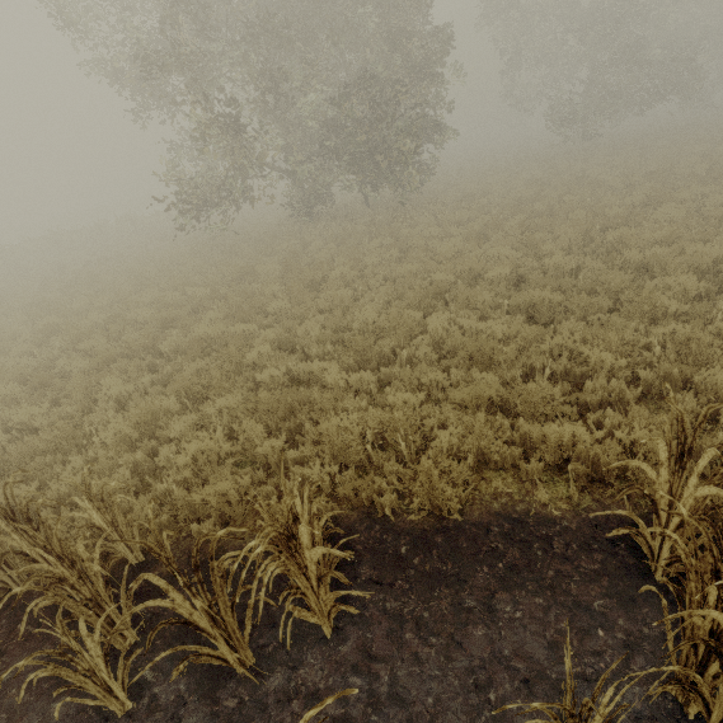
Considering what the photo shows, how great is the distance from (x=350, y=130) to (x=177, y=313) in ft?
31.9

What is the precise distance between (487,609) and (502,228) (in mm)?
12236

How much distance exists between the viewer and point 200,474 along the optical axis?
5513 mm

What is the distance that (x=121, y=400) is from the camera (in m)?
7.83

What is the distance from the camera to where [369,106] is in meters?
14.6

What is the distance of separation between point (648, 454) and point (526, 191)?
51.0 ft

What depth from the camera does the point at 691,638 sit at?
7.82 feet

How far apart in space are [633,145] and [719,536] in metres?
31.2

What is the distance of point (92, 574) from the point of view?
3450 millimetres

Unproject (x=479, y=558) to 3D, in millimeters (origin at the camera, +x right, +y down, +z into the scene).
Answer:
(1167, 1933, 4064)

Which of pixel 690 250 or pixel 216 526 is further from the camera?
pixel 690 250

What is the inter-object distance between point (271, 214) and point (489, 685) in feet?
92.6

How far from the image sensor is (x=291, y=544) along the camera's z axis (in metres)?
3.06

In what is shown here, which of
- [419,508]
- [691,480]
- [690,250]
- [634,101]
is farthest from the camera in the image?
[634,101]

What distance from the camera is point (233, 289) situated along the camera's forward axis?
12.4 meters

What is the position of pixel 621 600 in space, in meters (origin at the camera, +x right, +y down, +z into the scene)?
(2.23, 2.03, 3.51)

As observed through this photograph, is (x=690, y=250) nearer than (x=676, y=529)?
No

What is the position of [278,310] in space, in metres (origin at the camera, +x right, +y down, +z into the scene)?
(-2.07, -1.30, 10.21)

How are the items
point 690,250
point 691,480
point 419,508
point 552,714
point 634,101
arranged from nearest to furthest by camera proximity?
point 552,714, point 691,480, point 419,508, point 690,250, point 634,101

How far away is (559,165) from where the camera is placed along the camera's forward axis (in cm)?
2286

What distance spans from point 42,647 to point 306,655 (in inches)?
106

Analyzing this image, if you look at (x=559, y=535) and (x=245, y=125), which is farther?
(x=245, y=125)
